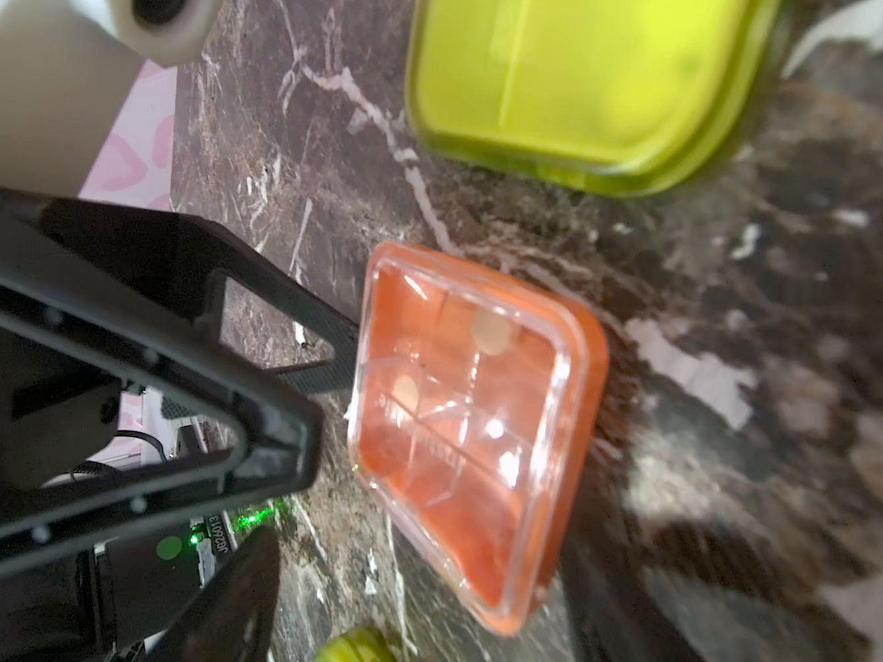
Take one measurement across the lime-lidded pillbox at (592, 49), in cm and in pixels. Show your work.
Real size ≈ 6.8 cm
Edge pixels: (409, 49), (769, 49)
Size in the image = 769 - 409 = 360 px
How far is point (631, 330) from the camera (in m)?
0.086
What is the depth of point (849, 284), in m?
0.062
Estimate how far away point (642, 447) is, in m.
0.085
